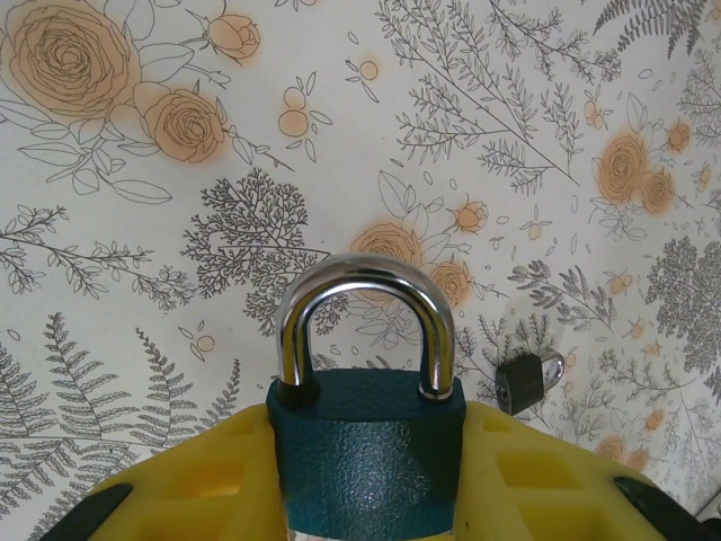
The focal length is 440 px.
> Judging from the image, how far is the surface at column 489, row 202 from the flowered table at column 135, row 225 (cm)? Digits only.
17.2
> Work out which of the steel shackle at column 363, row 283 and the surface at column 489, row 202 is closer to the camera.
steel shackle at column 363, row 283
> Which is closer: the flowered table at column 135, row 225, the surface at column 567, row 188?
flowered table at column 135, row 225
> Which of the padlock at column 366, row 451 or the surface at column 132, row 386 is the shorter distance from the camera?
padlock at column 366, row 451
